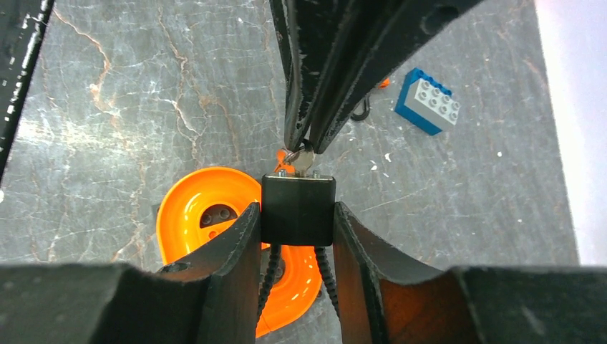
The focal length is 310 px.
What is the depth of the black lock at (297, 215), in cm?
13.7
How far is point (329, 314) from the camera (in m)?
0.301
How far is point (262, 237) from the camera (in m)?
0.138
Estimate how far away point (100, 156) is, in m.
0.257
